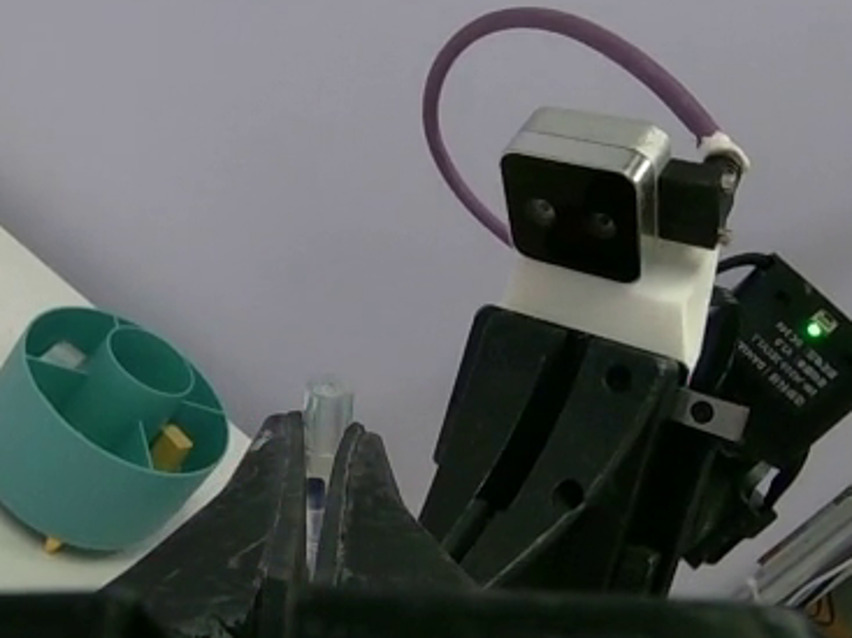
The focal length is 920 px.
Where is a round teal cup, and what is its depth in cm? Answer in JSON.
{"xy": [80, 397], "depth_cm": 55.3}
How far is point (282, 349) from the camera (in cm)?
82.3
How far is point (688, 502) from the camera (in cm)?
24.9
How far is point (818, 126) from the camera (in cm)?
66.7
